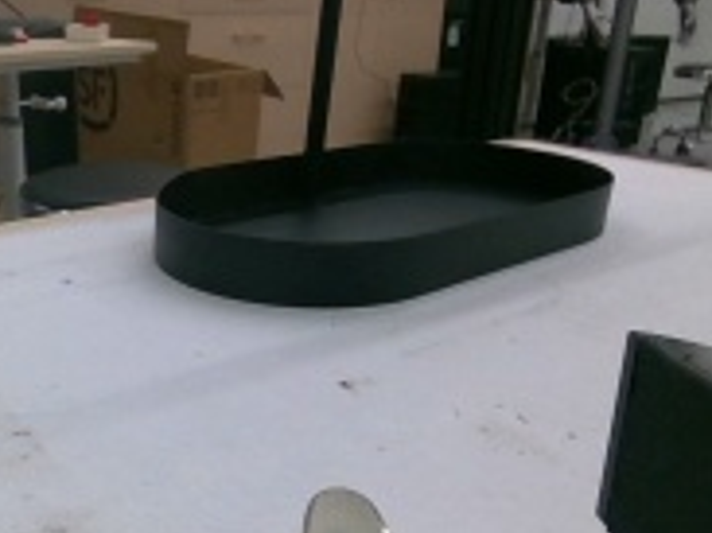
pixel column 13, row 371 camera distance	29 centimeters
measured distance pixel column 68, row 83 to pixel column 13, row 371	230 centimeters
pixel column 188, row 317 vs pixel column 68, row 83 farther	Pixel column 68, row 83
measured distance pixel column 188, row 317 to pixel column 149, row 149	216 centimeters
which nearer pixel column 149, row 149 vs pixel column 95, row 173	Pixel column 95, row 173
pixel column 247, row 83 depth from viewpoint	239 centimeters
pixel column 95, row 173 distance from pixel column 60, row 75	105 centimeters
